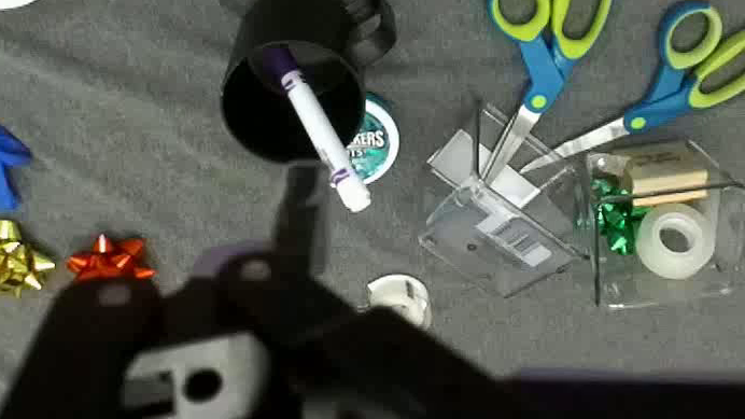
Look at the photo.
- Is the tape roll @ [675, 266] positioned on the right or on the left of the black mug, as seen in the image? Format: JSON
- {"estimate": "right"}
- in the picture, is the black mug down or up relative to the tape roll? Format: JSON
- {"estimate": "up"}
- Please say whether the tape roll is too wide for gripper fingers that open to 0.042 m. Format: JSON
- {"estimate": true}
